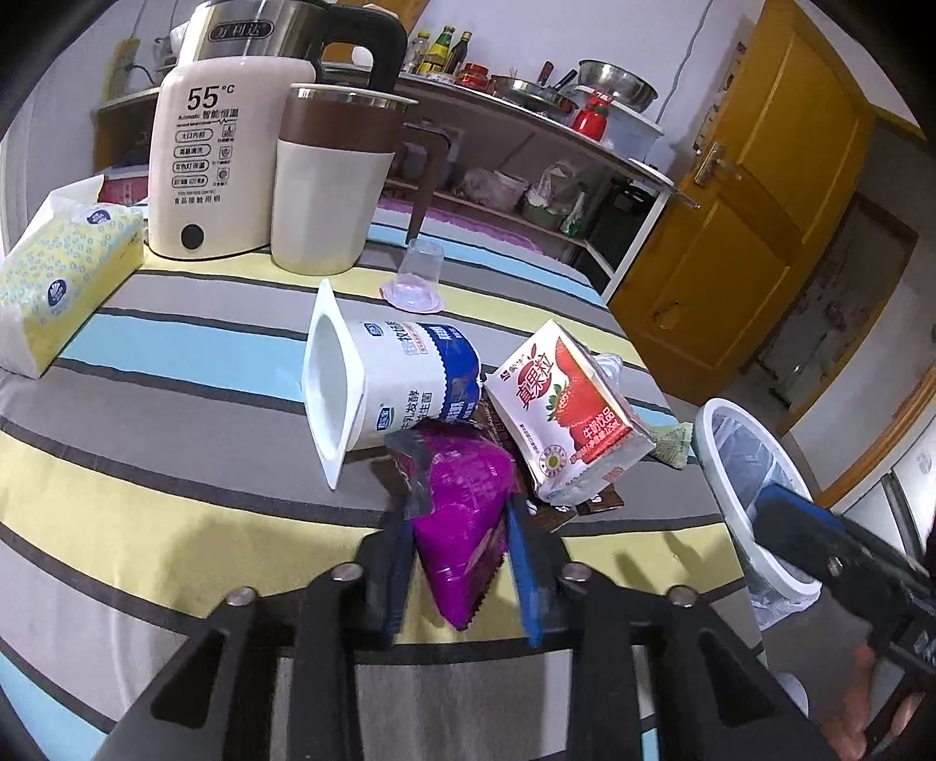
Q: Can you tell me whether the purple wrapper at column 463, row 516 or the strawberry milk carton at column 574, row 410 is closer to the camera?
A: purple wrapper
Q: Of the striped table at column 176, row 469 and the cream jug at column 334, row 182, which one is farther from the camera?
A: cream jug
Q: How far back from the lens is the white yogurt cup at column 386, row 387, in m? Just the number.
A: 0.118
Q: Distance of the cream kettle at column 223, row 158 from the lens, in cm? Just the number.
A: 15.8
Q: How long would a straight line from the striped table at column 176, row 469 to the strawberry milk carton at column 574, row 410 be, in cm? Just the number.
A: 16.8
